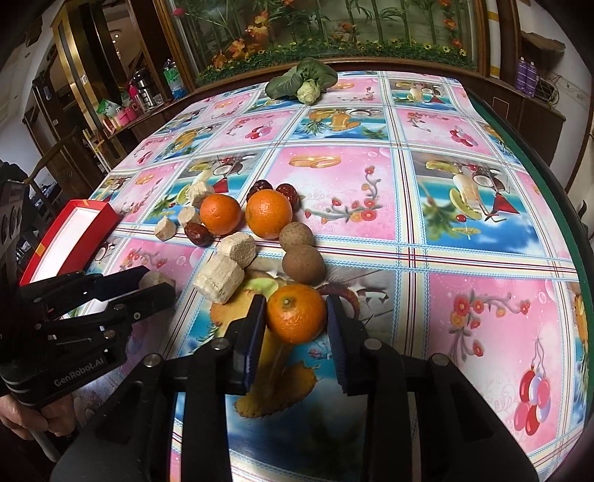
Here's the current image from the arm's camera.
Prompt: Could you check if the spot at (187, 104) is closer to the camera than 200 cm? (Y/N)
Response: Y

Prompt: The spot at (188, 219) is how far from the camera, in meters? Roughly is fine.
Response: Its depth is about 0.19 m.

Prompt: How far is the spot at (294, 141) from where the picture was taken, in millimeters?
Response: Close to 257 mm.

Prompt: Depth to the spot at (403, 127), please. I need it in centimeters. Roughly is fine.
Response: Estimated at 24 cm.

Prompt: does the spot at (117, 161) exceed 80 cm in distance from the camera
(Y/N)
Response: Y

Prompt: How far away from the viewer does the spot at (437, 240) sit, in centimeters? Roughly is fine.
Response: Close to 14 cm.

